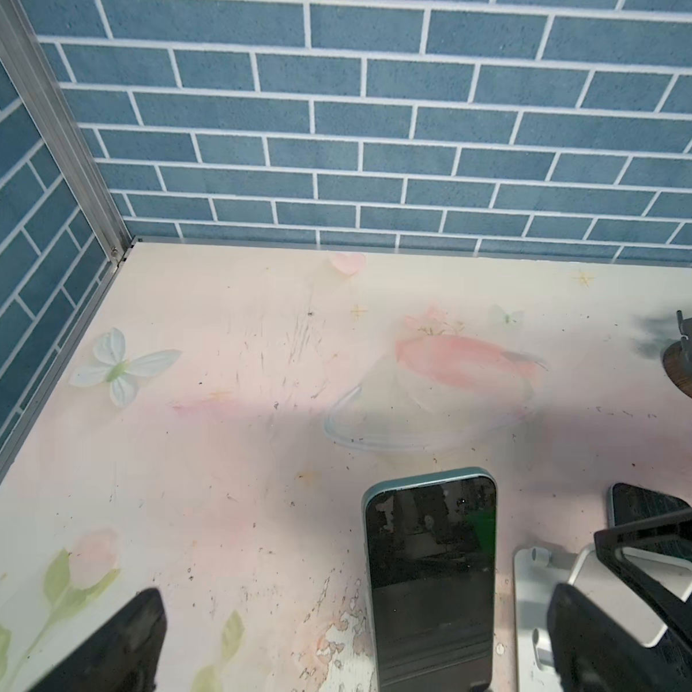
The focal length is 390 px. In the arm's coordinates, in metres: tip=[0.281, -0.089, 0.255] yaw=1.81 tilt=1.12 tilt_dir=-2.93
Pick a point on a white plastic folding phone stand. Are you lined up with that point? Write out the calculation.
White plastic folding phone stand: at (542, 568)
Spot straight below the gripper: (331, 667)
Error right in the image ≈ 0.177 m
Error up in the image ≈ 0.063 m
Image right, in the arm's axes = (cos(yaw), sin(yaw)) = (cos(1.81), sin(1.81)) = (-0.237, 0.972)
Image up, in the arm's axes = (-sin(yaw), cos(yaw)) = (-0.972, -0.237)
Move = error right × image right + error up × image up = 0.177 × (-0.237, 0.972) + 0.063 × (-0.972, -0.237) = (-0.103, 0.157) m
Goal = tip + move = (0.281, -0.089) + (-0.103, 0.157) = (0.178, 0.068) m
Length of the move = √((-0.103)² + 0.157²) = 0.188 m
Lined up (within 0.02 m)? 0.188 ≥ 0.02, so no
